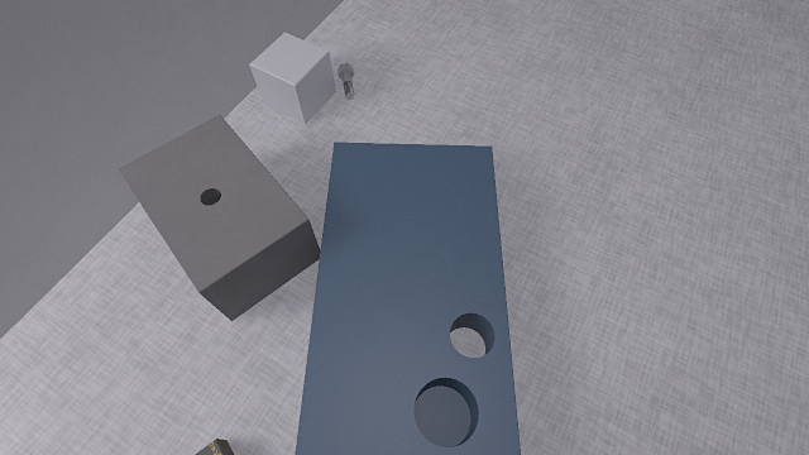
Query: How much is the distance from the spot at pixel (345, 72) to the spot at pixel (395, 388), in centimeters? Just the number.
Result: 26.4
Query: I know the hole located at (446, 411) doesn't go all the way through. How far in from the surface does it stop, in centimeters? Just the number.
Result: 2.9
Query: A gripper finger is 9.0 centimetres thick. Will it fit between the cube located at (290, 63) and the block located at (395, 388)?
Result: no
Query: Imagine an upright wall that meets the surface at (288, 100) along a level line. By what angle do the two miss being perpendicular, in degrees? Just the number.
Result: 90
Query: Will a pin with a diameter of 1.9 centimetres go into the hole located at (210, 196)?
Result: no
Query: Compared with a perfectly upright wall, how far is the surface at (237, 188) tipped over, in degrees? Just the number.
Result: 90
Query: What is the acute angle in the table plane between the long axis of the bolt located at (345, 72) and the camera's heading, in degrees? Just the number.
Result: 12
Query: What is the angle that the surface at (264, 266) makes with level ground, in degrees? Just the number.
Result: 90
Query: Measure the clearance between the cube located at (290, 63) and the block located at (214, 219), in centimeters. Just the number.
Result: 5.5
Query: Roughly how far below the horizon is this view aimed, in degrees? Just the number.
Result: 61
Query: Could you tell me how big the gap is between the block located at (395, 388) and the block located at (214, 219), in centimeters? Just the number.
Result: 0.4
